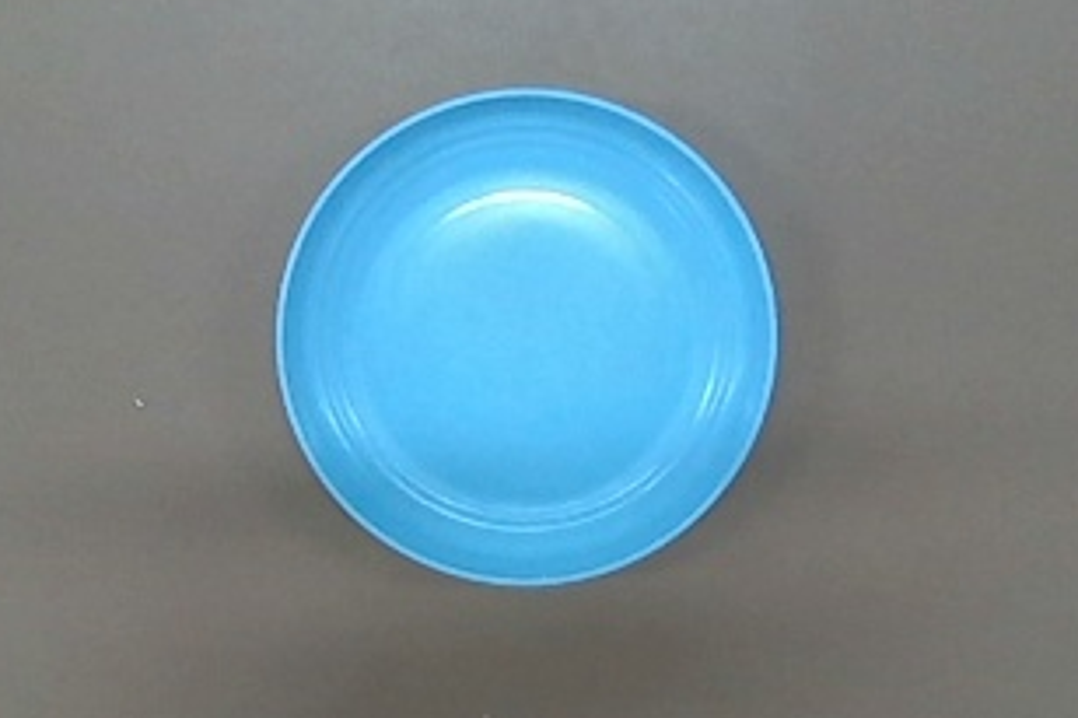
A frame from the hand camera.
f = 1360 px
<question>Give your best guess for how wide the blue plate is. In cm, please. No need to be exact. Don't use digits.</question>
<answer>twenty centimetres</answer>
<question>For this image, determine the depth of the blue plate. In cm, please. No need to be exact. Don't use digits.</question>
<answer>fifty-five centimetres</answer>
